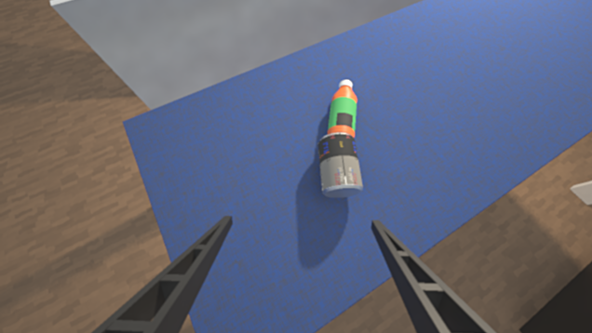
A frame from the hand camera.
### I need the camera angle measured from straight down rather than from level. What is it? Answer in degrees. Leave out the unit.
23

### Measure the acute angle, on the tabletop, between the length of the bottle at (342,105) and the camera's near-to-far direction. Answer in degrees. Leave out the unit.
7

